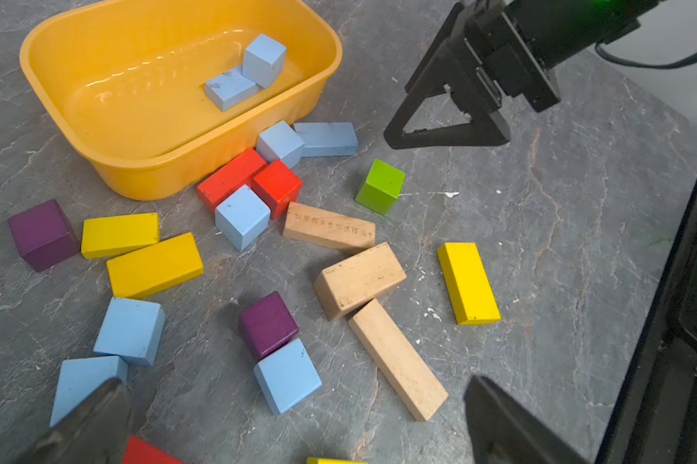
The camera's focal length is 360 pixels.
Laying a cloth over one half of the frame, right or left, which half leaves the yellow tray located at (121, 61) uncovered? right
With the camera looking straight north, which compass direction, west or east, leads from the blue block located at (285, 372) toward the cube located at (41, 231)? west
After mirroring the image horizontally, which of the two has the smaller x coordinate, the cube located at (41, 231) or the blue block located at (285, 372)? the blue block
